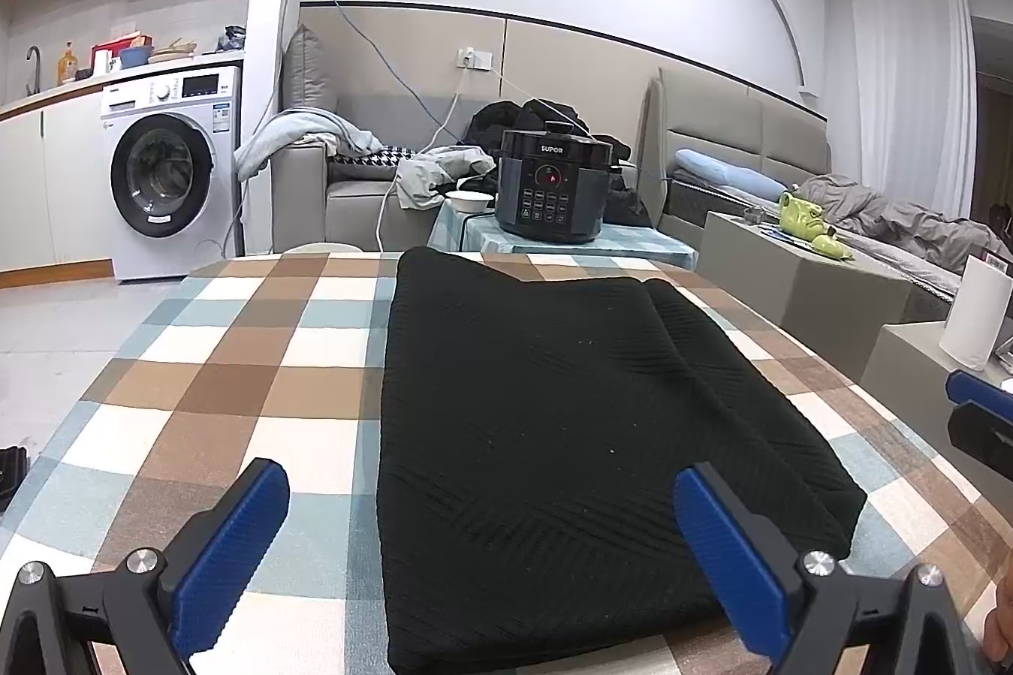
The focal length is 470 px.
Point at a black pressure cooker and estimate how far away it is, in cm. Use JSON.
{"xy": [553, 188], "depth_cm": 108.9}
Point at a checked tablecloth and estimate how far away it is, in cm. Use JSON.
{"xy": [230, 383], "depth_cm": 31.1}
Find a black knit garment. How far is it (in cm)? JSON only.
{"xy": [553, 443], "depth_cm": 27.4}
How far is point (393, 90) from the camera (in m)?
2.120
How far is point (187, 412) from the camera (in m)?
0.273
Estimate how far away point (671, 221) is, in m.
2.617
